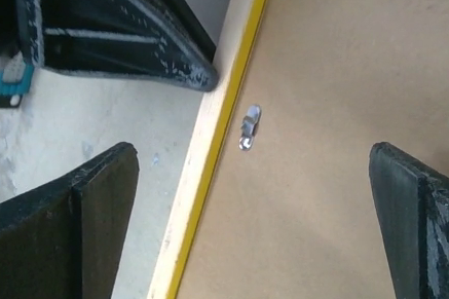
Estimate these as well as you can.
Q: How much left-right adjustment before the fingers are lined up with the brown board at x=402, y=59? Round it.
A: 6 cm right
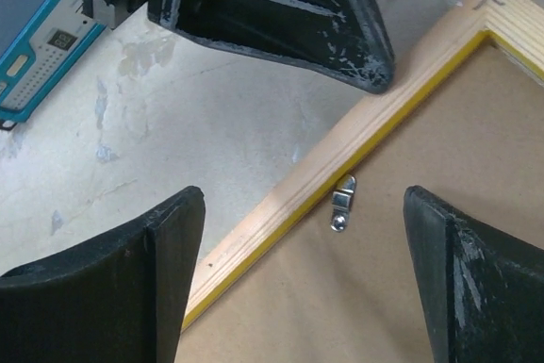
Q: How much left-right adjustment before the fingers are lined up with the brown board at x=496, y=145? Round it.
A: 7 cm right
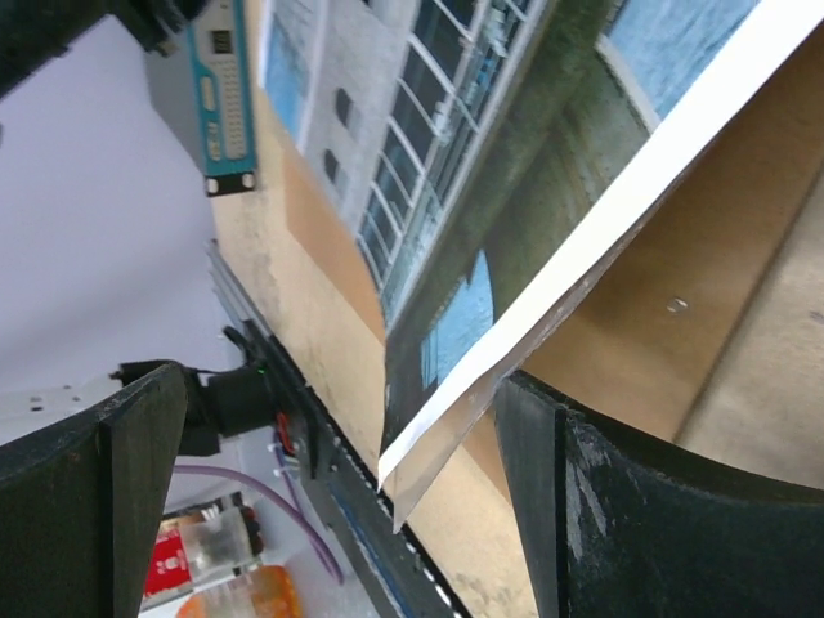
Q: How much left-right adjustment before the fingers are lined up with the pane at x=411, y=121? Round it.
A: 3 cm right
